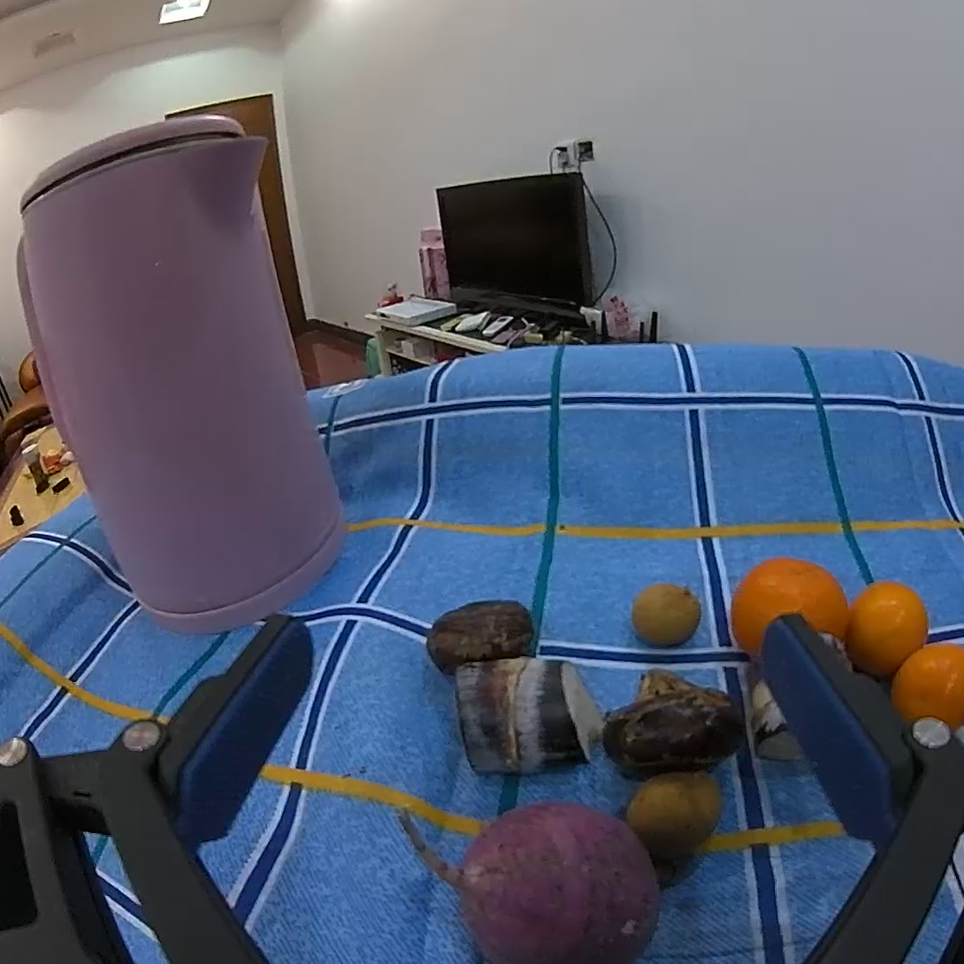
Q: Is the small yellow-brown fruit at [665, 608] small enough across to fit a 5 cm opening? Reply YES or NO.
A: YES.
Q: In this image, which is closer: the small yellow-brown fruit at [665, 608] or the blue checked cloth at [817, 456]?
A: small yellow-brown fruit
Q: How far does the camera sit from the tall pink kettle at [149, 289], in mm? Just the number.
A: 164
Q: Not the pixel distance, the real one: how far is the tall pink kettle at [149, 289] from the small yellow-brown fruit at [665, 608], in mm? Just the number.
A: 238
